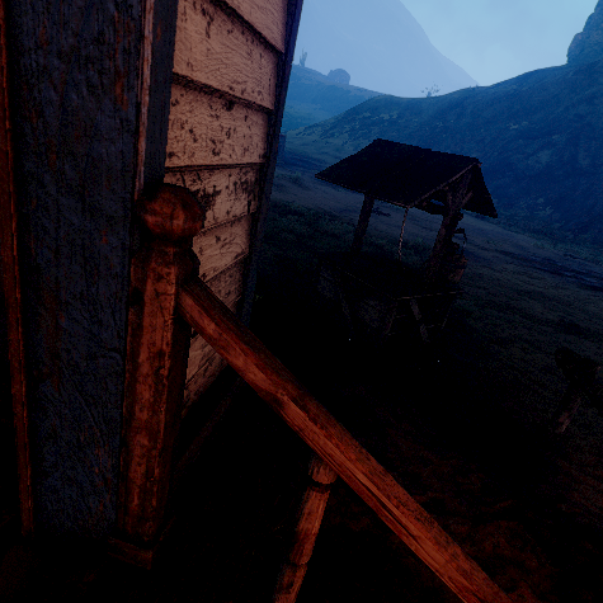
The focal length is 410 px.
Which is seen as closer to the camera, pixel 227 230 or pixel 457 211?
pixel 227 230

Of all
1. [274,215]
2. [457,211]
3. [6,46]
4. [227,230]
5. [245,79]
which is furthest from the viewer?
[274,215]

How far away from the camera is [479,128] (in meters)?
35.8

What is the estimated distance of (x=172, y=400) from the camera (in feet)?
3.14

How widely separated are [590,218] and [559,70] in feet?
86.0

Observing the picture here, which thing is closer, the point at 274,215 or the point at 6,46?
the point at 6,46

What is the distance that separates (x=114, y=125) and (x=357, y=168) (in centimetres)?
448

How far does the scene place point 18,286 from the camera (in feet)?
2.91

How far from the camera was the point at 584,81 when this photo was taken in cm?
3354

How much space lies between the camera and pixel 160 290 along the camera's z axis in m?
0.82

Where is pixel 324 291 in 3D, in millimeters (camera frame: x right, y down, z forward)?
(307, -142, 5543)

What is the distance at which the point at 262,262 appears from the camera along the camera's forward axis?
7070mm

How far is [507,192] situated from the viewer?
29048 millimetres

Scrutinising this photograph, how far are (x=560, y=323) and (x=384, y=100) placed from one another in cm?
4568

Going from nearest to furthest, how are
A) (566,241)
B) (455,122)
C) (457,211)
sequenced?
1. (457,211)
2. (566,241)
3. (455,122)

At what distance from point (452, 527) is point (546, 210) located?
93.0 feet

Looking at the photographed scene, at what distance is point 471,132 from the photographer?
117ft

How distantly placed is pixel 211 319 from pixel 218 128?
74 centimetres

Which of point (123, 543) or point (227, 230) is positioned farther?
point (227, 230)

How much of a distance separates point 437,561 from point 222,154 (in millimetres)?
1299

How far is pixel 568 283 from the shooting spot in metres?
11.2

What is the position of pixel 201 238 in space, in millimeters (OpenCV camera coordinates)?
(-349, -221, 1410)

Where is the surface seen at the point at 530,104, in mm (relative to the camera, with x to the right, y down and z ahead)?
(20007, -17281, 35673)
